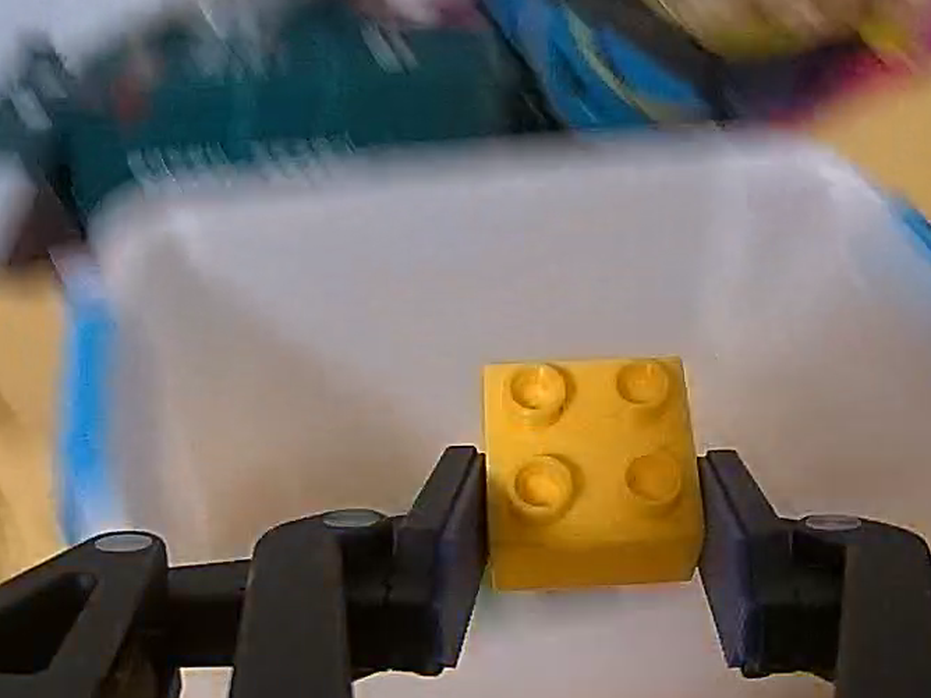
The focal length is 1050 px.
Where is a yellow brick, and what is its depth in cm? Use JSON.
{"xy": [587, 442], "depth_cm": 13.7}
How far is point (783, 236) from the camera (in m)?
0.379
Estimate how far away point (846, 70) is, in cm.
55.0
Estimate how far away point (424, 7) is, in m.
0.561
